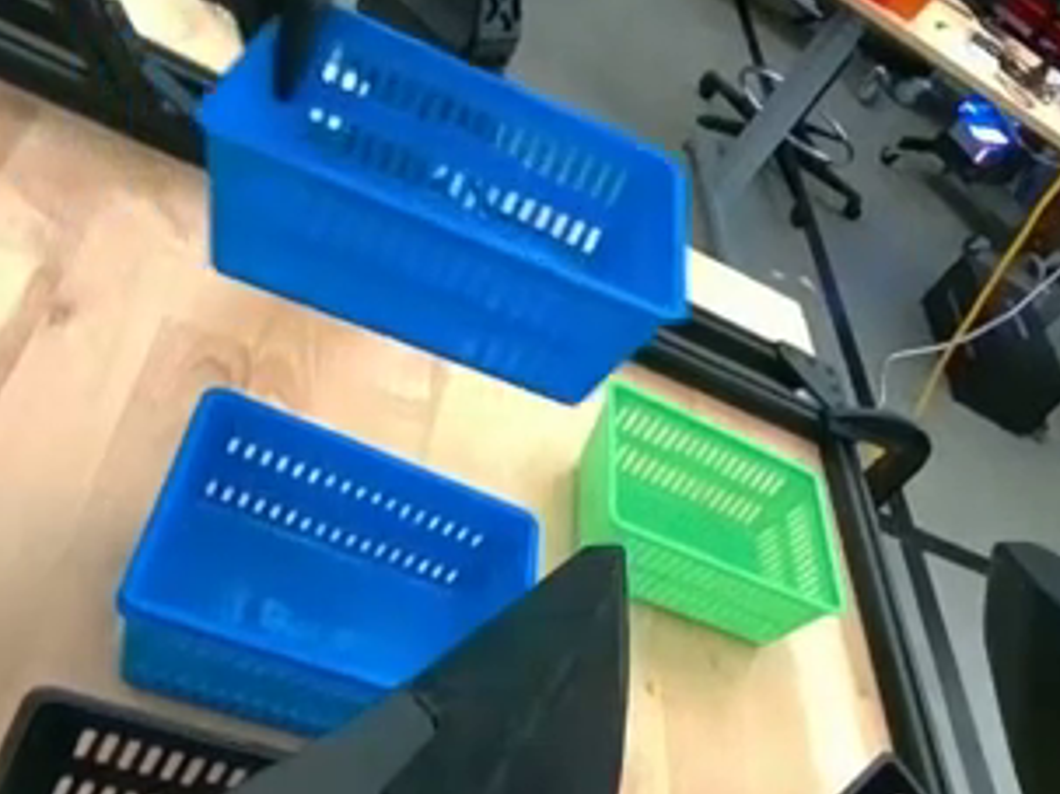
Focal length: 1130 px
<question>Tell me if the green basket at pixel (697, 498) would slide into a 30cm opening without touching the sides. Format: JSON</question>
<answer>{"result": true}</answer>
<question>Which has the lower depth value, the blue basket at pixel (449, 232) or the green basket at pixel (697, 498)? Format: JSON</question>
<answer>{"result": "blue basket"}</answer>
